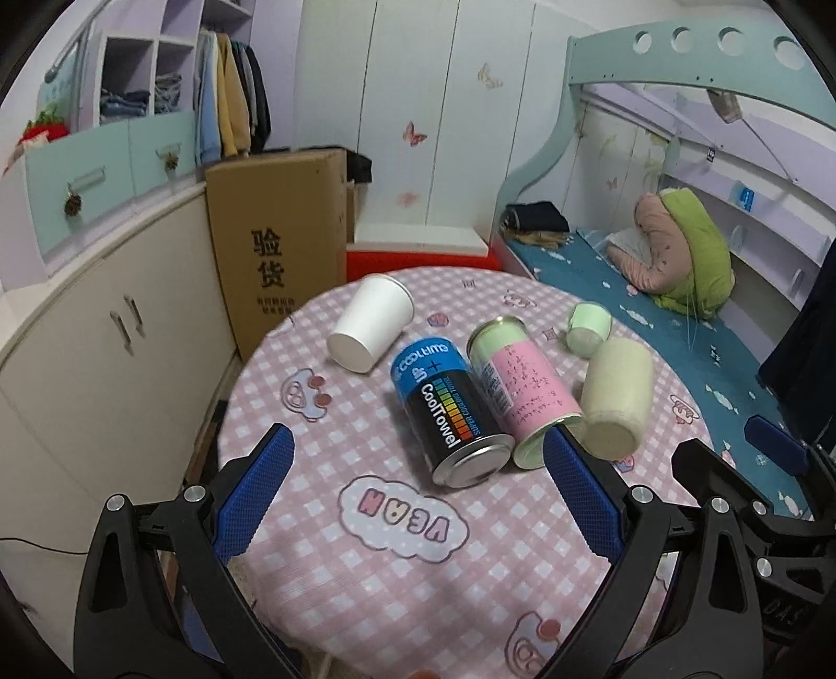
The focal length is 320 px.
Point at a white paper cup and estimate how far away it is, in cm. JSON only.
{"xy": [372, 323], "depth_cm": 30.8}
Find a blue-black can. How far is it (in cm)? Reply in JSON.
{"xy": [447, 413], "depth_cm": 21.4}
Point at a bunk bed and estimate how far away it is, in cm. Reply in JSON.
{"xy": [653, 303], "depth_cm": 118.8}
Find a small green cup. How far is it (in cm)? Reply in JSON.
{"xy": [589, 329], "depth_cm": 34.4}
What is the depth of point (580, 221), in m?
1.720
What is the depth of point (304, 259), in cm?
100.1
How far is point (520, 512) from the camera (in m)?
0.213
